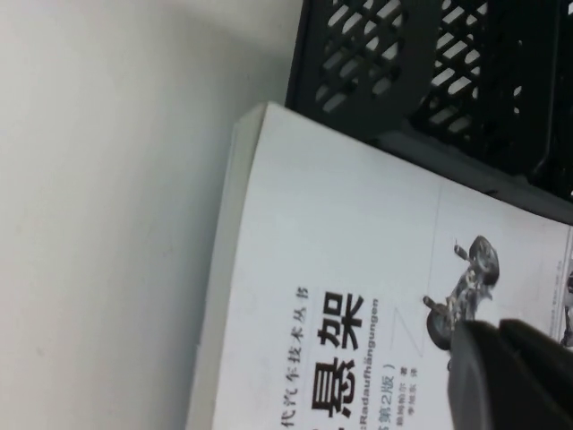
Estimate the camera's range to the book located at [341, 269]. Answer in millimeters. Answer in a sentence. The book located at [341, 269] is at a depth of 255 mm.
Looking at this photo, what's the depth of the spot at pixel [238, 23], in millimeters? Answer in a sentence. The distance between the lens and the spot at pixel [238, 23] is 336 mm.
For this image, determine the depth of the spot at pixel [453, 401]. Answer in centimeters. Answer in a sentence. From where the picture was taken, the spot at pixel [453, 401] is about 11.2 cm away.
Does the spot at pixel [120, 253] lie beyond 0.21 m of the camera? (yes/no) Yes
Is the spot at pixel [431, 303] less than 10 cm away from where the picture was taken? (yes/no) No
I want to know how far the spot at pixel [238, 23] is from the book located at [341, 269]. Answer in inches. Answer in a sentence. The segment joining the spot at pixel [238, 23] and the book located at [341, 269] has a length of 6.9 in.
